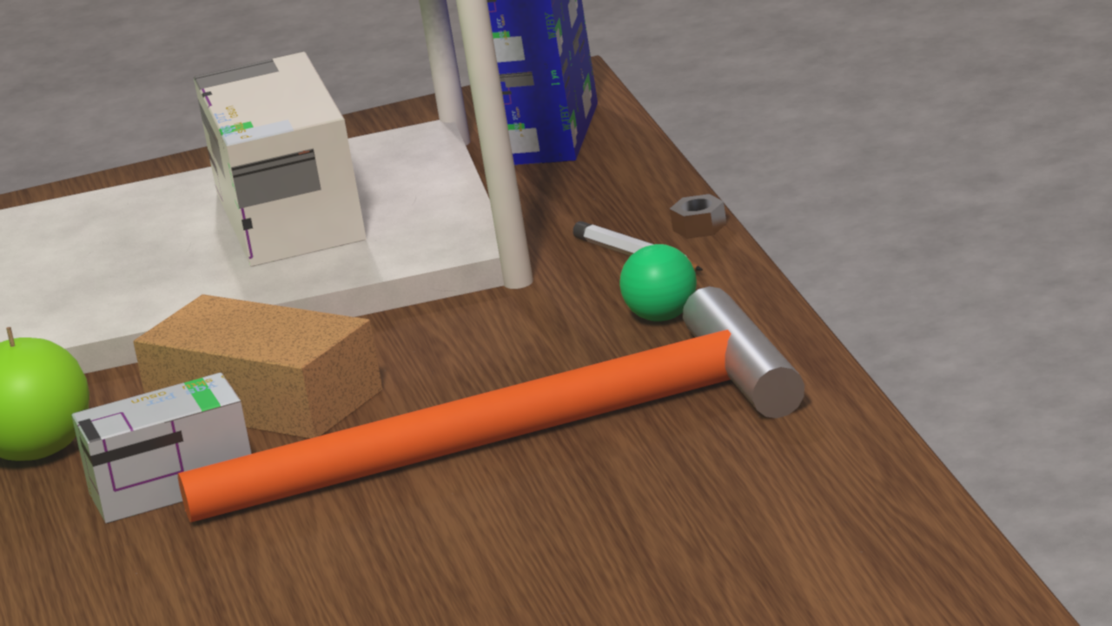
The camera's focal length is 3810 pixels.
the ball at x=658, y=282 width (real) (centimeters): 4
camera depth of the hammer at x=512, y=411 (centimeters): 187
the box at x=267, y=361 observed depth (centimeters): 191
